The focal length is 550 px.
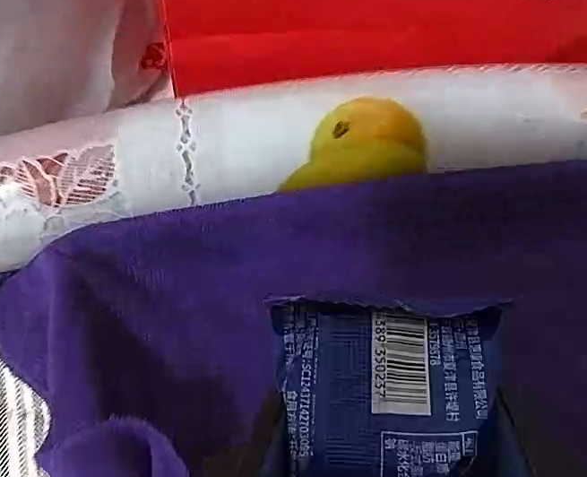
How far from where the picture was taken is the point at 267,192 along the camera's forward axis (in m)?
0.184

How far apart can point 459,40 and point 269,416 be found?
7.18 inches

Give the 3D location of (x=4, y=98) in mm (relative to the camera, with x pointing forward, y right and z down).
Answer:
(180, -109, -51)

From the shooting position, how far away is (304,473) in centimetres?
9.8

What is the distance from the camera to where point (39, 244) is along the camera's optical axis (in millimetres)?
175

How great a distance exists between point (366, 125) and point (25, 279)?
13.0 cm

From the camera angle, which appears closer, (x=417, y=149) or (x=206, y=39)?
(x=417, y=149)

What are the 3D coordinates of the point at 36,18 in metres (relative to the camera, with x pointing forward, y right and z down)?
(0.175, -0.097, -0.079)

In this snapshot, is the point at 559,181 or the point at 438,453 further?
the point at 559,181

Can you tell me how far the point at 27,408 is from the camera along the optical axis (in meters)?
0.183

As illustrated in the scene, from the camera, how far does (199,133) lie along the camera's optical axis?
174mm

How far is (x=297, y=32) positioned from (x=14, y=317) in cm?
15.3

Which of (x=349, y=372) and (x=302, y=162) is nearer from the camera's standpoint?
(x=349, y=372)

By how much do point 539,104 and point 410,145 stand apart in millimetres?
56

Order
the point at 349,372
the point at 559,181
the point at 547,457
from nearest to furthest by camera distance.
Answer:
the point at 547,457
the point at 349,372
the point at 559,181

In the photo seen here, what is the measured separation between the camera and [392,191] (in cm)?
19.0

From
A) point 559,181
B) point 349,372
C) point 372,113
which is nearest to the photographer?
point 349,372

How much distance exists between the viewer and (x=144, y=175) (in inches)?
6.80

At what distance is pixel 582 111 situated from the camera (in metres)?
0.190

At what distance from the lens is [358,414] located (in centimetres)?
10.1

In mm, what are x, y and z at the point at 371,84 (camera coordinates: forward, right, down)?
(182, 26, -53)

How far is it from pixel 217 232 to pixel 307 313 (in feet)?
0.252

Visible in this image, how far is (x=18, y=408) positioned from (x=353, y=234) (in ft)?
0.466
